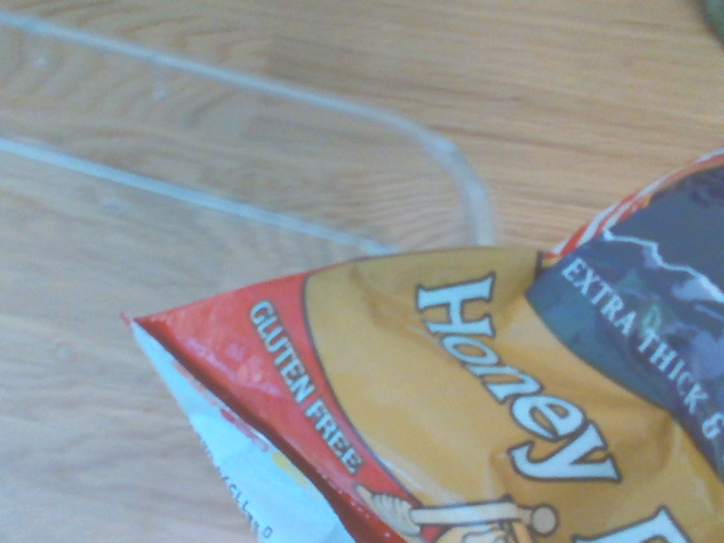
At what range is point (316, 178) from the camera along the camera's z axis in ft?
1.16

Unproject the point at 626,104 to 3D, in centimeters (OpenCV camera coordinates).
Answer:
(10.9, -6.9, 37.5)

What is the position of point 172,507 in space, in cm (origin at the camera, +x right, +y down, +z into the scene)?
(-6.7, 8.4, 31.3)

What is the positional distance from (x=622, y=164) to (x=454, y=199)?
70 millimetres

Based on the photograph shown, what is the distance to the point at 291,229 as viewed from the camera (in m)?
0.35

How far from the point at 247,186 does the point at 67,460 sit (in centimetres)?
12.4

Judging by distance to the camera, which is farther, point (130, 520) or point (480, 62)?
point (480, 62)

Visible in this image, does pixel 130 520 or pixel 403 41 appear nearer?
pixel 130 520

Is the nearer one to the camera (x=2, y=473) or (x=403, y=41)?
(x=2, y=473)

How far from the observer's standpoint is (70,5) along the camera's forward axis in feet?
1.22

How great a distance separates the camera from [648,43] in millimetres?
385

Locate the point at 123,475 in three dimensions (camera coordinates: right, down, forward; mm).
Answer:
(-86, 73, 315)

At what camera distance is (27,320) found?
1.073ft

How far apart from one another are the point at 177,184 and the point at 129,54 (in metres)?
0.06

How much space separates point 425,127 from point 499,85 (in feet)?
0.12

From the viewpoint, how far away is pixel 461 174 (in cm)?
35.9

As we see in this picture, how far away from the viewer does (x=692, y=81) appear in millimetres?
380

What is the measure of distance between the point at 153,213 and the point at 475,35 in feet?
0.51

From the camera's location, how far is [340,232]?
348 millimetres

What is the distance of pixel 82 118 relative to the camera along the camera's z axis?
355mm
